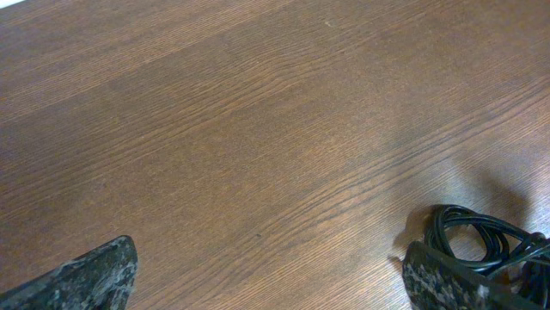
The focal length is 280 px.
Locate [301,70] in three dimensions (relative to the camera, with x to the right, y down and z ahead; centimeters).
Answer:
(3.2, -10.8, 35.3)

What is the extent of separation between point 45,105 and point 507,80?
582 mm

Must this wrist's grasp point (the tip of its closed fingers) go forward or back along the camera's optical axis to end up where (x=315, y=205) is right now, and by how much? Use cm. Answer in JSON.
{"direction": "forward", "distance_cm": 22.1}

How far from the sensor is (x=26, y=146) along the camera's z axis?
1.014ft

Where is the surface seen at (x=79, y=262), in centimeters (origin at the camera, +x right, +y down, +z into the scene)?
(-5.1, 2.8, 7.2)

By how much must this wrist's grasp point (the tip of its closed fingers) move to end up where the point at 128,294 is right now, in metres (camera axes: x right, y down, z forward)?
(-0.047, 0.011, -0.006)

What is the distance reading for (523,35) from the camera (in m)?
0.389

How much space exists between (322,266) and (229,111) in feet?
0.675

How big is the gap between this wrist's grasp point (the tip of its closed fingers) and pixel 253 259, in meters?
0.219

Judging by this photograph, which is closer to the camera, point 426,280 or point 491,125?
point 426,280

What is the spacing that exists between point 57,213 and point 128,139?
10.6 cm

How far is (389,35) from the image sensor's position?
0.374 m

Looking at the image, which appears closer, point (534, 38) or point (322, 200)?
point (322, 200)

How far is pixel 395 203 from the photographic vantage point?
12.71 inches

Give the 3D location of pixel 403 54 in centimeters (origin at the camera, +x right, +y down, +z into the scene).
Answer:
(17.0, -13.4, 36.9)

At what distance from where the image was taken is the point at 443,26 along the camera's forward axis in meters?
0.383

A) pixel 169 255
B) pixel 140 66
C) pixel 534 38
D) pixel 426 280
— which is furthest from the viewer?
pixel 534 38

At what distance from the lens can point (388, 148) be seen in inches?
13.29

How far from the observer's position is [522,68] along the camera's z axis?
0.377 metres

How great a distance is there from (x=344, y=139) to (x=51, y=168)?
333mm

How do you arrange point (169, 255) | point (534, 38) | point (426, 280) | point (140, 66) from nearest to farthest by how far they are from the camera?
point (426, 280) → point (169, 255) → point (140, 66) → point (534, 38)

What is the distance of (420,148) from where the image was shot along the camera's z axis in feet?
1.117

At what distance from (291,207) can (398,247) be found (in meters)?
0.128

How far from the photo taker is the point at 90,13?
13.83 inches

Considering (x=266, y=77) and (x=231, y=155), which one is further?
(x=266, y=77)

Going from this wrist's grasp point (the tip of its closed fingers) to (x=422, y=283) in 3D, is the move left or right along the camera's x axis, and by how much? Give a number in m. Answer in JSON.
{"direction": "right", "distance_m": 0.047}

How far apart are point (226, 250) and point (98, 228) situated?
0.454 feet
